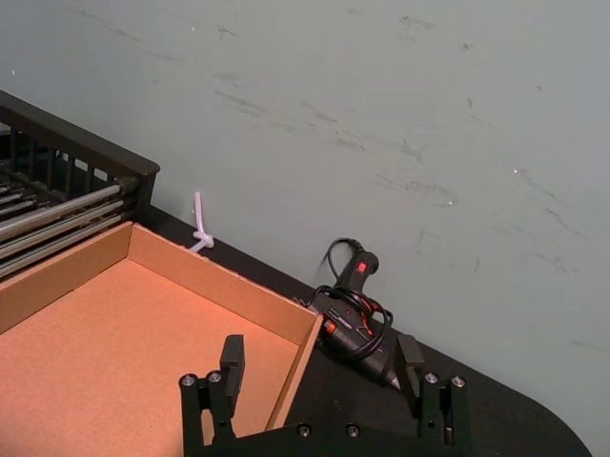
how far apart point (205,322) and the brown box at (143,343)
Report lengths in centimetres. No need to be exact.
6
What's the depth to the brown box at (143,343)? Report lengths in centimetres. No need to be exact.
29
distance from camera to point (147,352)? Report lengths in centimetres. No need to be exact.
29
